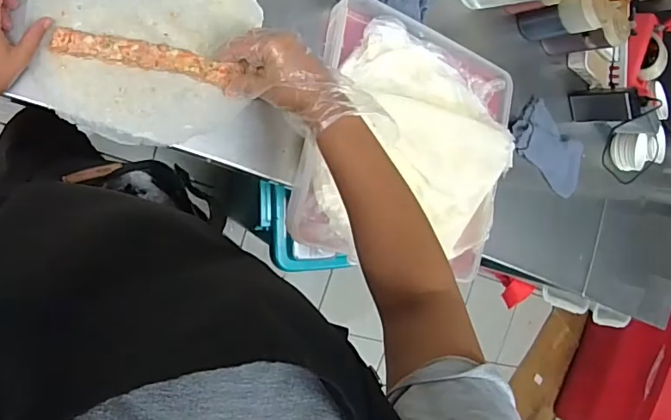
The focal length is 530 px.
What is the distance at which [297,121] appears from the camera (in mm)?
527

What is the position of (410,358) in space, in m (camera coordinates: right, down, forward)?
(0.062, 0.110, 0.393)

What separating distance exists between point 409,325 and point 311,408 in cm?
19.8

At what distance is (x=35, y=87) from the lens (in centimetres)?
45.9

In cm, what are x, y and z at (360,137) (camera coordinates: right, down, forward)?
(2.5, -6.6, 49.1)

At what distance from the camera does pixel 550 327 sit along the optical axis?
2227 millimetres

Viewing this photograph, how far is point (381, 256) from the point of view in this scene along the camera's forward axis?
0.439m

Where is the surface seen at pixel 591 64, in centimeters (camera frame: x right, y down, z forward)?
(47.0, -24.1, 83.4)

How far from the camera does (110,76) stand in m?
0.494

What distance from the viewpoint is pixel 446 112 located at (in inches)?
26.33

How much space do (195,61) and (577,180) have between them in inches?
27.24

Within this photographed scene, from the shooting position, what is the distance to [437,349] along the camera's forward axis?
1.281 feet

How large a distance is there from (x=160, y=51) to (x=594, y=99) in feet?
2.529

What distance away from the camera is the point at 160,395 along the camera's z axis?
207 mm

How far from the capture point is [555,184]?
849mm
